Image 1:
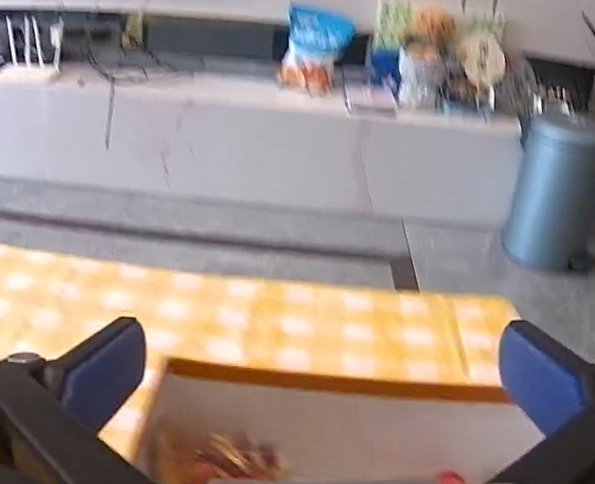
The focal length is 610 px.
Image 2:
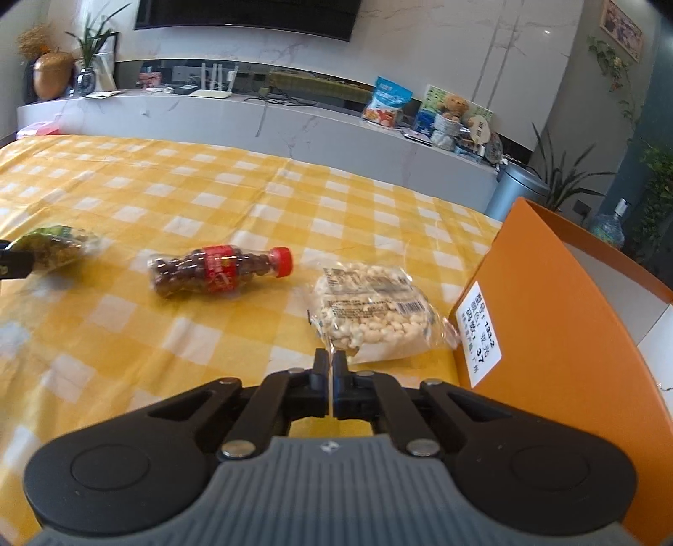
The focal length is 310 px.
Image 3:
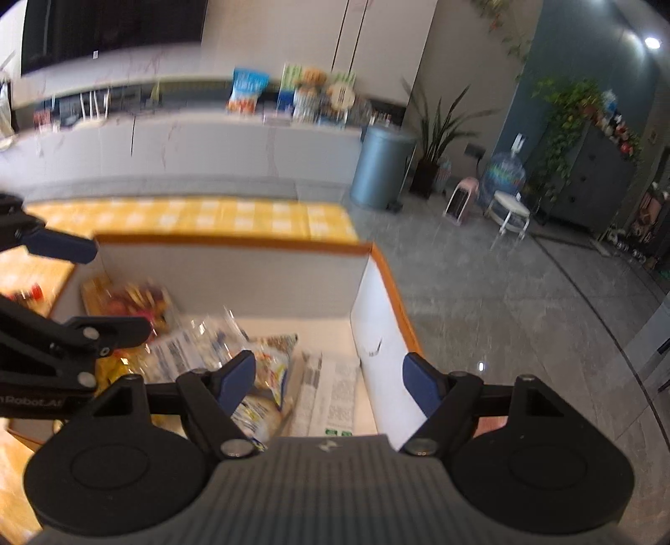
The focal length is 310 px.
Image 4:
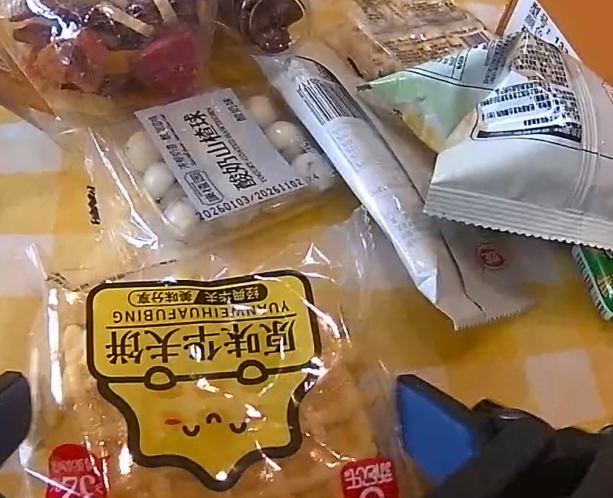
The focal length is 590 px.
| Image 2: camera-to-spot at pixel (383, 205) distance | 1.2 feet |
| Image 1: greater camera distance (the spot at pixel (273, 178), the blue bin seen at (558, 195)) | The spot at pixel (273, 178) |
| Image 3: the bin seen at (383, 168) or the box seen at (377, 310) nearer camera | The box |
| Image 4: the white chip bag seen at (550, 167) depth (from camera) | 0.6 feet |
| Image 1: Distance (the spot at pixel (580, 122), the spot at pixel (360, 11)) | 2.3 feet |
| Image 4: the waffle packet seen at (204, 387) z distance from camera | 0.5 feet |
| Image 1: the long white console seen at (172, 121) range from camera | 5.3 feet |
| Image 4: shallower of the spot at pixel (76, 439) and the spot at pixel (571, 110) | The spot at pixel (76, 439) |
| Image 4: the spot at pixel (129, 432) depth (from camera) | 0.4 feet |
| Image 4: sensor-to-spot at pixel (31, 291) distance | 0.6 feet |
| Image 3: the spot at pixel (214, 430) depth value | 0.2 feet |
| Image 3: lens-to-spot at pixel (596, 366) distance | 3.3 feet |
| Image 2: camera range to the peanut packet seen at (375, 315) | 0.5 feet |
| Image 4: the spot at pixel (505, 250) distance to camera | 0.7 feet |
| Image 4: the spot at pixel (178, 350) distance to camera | 0.5 feet |
